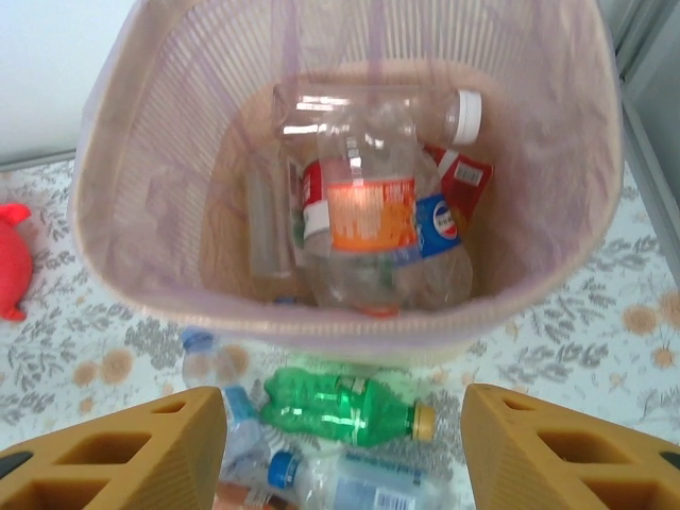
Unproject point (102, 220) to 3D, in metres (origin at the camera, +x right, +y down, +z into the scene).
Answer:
(-0.116, -0.016, 0.202)

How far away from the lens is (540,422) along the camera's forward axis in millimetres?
72

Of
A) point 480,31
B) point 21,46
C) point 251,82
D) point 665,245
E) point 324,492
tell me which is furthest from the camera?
point 21,46

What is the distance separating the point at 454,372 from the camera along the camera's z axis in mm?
422

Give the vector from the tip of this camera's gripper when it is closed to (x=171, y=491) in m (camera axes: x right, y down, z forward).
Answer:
(-0.028, 0.004, -0.026)

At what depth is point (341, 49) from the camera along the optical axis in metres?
0.32

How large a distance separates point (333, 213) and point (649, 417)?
1.157 ft

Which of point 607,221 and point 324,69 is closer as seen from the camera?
point 607,221

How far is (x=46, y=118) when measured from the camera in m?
0.63

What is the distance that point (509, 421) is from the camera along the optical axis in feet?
0.24

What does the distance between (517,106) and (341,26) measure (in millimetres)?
137

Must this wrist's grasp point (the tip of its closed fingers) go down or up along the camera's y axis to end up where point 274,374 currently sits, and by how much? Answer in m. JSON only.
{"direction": "down", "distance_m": 0.085}

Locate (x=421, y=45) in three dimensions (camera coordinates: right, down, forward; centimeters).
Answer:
(5.9, -15.3, 30.4)

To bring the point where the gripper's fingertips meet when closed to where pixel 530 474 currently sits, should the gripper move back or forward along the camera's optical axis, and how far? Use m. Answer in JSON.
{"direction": "back", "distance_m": 0.031}

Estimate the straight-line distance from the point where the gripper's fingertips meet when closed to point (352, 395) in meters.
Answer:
0.30

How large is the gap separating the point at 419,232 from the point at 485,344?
19.3cm

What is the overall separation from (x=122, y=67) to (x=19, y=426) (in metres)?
0.48

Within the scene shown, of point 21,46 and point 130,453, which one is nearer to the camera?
point 130,453

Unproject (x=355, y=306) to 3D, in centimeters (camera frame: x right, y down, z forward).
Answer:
(0.9, 3.4, 27.0)

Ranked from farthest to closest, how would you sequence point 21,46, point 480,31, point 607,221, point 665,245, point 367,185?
point 21,46 → point 665,245 → point 480,31 → point 367,185 → point 607,221

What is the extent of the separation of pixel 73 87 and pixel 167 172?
1.498ft

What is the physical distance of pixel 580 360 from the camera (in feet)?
1.32

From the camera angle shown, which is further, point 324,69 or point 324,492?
point 324,492

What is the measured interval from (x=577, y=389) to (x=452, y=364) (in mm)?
117

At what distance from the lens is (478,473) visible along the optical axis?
0.09 m

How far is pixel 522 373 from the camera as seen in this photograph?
1.343 ft

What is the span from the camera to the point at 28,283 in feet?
1.84
